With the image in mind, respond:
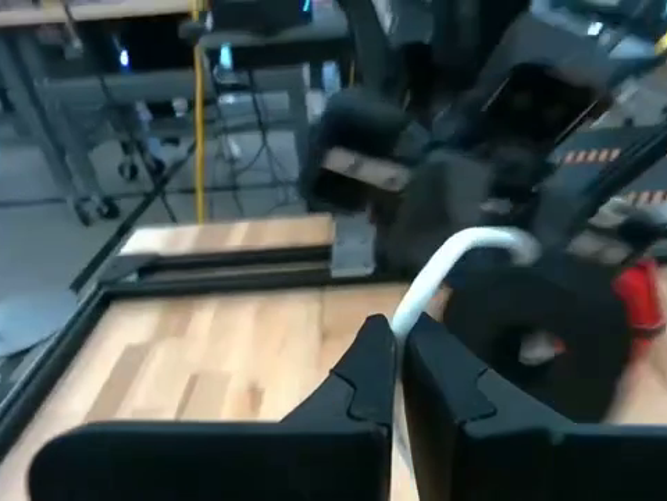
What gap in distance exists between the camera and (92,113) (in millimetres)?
2348

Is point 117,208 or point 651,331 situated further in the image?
point 117,208

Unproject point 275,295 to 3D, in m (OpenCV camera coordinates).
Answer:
(-0.069, 0.055, 0.548)

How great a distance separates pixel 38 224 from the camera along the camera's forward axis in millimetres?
2480

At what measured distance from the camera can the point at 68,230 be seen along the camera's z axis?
7.866ft

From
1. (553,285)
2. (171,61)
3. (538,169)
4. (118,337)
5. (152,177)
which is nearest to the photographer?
(553,285)

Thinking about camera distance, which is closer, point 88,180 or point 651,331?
point 651,331

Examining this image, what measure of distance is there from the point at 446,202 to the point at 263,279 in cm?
39.0

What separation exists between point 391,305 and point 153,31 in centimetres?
202.0

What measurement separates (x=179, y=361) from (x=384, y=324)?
0.430 meters

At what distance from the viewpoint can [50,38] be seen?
2.119 m

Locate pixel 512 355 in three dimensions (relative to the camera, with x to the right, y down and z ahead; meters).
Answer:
(0.066, 0.039, 0.162)

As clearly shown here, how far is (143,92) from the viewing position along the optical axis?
204.7 cm

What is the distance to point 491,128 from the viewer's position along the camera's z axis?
22.2 cm

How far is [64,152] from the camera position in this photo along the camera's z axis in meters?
2.351

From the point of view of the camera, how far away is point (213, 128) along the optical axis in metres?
2.111

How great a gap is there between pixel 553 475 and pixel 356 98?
0.189 m

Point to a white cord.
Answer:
(445, 267)
